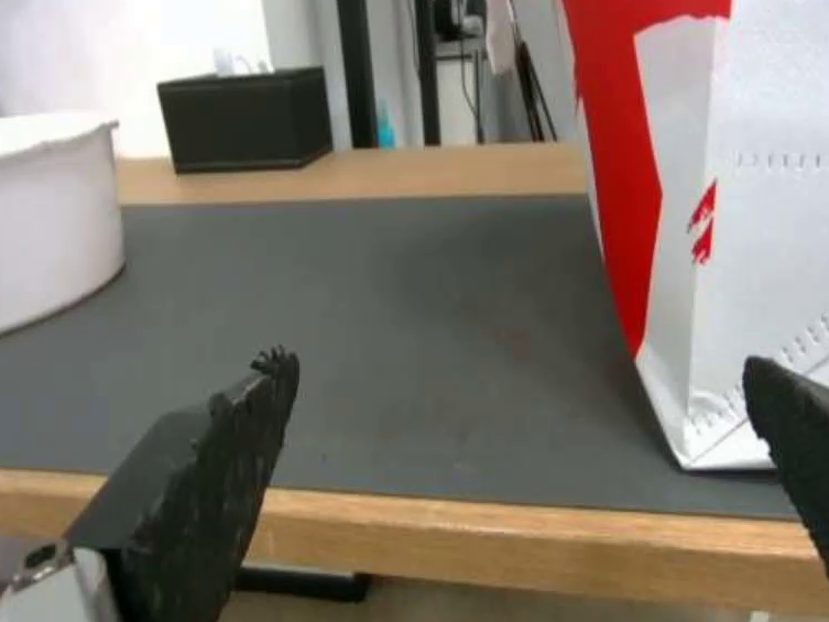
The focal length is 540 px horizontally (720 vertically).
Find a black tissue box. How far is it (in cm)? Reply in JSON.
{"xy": [252, 121], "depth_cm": 74.9}
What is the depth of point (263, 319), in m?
0.398
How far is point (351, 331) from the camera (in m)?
0.375
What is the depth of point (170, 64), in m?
0.872
